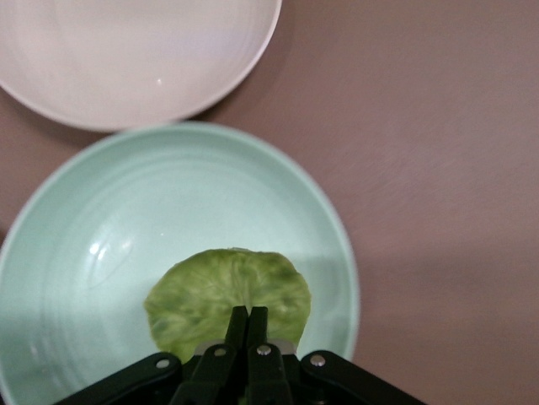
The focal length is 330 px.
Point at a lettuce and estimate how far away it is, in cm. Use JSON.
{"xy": [210, 296], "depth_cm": 15.2}
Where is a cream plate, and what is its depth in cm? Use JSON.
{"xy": [135, 50], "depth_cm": 21.8}
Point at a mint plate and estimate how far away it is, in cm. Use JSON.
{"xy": [168, 202], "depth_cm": 20.6}
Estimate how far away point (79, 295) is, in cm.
19.4
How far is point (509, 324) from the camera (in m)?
0.212
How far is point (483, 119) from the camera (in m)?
0.228
